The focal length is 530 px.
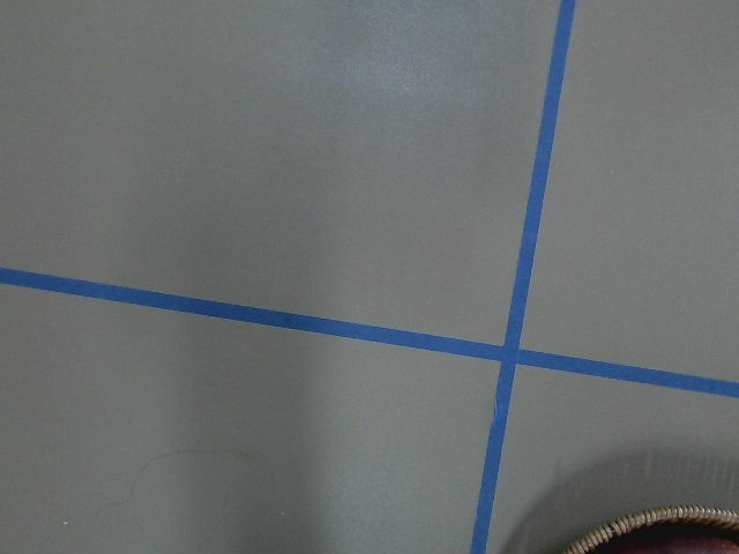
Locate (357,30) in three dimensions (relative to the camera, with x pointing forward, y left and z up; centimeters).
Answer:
(34.6, 0.8, 15.9)

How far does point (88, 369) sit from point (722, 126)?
446 mm

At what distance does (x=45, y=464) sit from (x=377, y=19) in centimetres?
35.9

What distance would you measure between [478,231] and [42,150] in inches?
11.28

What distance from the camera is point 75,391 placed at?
342mm

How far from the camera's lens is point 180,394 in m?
0.34

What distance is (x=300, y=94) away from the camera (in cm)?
34.5

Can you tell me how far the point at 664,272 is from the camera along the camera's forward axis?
0.35m

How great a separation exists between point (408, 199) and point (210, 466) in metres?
0.22

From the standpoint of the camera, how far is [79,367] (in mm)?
342

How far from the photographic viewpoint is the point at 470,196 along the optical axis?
349 millimetres

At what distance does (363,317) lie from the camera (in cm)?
34.7

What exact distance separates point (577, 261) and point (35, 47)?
378 mm

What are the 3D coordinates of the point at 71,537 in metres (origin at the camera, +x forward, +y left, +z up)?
(0.342, 0.193, -0.169)

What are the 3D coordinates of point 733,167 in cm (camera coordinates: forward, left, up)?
(35.3, -24.2, 7.1)

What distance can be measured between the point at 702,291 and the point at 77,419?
1.369 feet

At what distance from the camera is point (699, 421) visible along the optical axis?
1.158 feet

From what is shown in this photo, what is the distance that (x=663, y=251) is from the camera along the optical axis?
352mm
